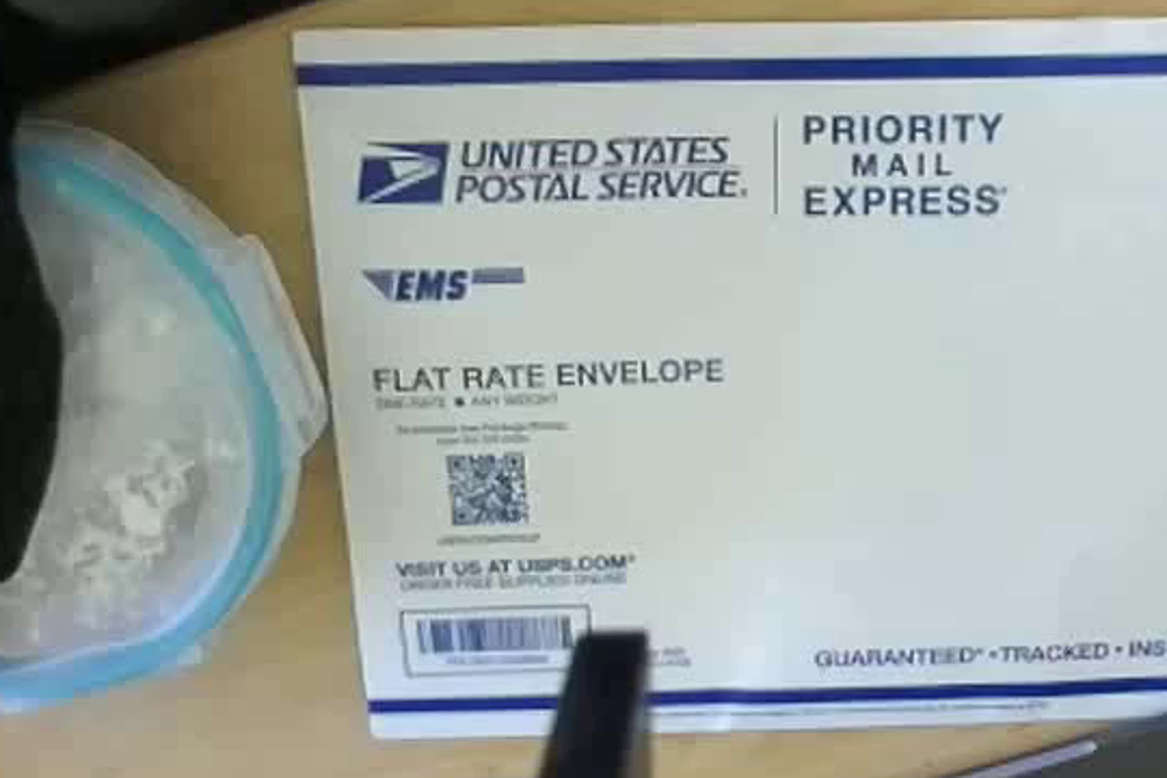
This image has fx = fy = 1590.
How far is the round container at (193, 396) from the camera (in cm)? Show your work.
Real size ≈ 14.8 cm
Edges: (76, 695), (190, 198)
Size in the image = √((190 - 76)² + (695 - 198)²) = 510 px
Depth = focal length × real size / size in the image = 1590 × 14.8 / 510 = 46.1 cm
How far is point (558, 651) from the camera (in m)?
0.548
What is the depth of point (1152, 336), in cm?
50.8
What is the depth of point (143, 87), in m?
0.474
